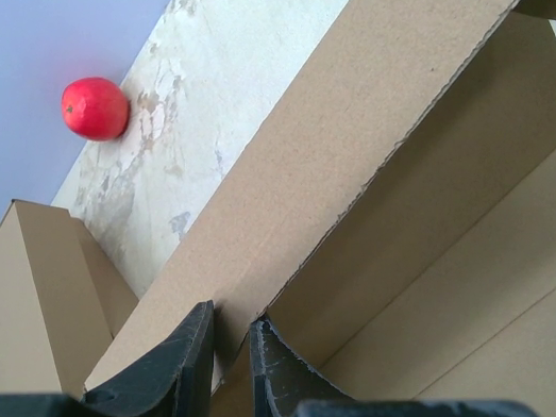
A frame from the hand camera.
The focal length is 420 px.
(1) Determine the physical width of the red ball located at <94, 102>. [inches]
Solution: roughly 3.0 in
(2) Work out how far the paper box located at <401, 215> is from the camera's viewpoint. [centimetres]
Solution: roughly 22.5 cm
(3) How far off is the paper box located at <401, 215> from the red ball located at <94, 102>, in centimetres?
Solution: roughly 40.7 cm
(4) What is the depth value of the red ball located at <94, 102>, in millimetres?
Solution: roughly 488 mm
